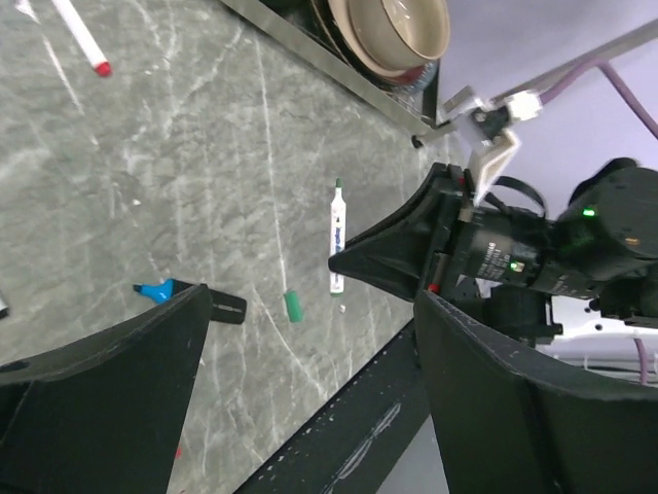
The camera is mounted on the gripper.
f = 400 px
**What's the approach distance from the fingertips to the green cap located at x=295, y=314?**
approx. 12.8 centimetres

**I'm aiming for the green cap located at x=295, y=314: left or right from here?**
left

